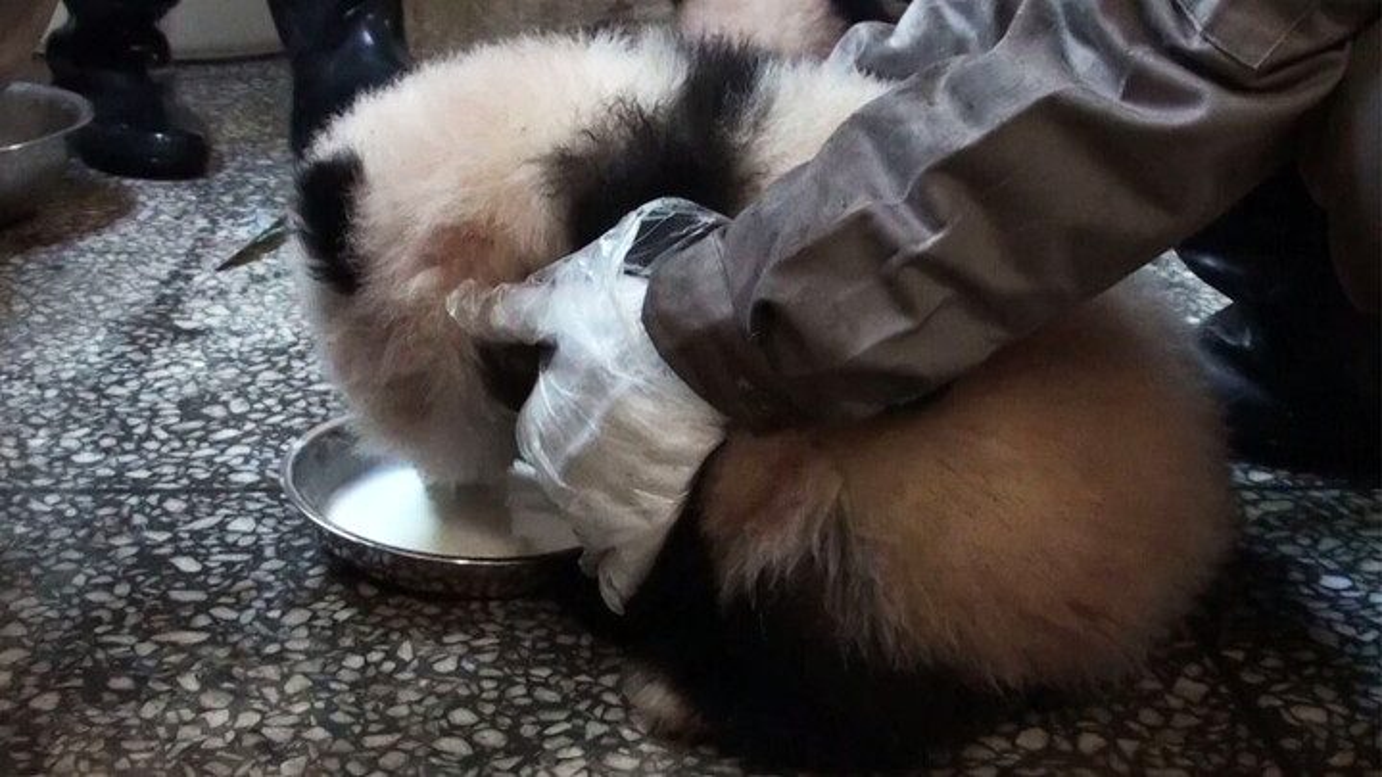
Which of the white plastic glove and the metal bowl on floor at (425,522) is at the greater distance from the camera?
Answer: Between the metal bowl on floor at (425,522) and the white plastic glove, the one that lies farther from the camera is the metal bowl on floor.
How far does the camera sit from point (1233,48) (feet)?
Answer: Point (1233,48) sits 3.9 ft from the camera.
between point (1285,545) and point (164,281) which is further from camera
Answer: Of point (1285,545) and point (164,281), the one with the larger depth is point (164,281).
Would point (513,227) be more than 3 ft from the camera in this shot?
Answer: Yes.
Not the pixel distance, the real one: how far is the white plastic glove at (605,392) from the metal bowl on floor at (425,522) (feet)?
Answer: The actual distance between the white plastic glove at (605,392) and the metal bowl on floor at (425,522) is close to 0.9 ft.
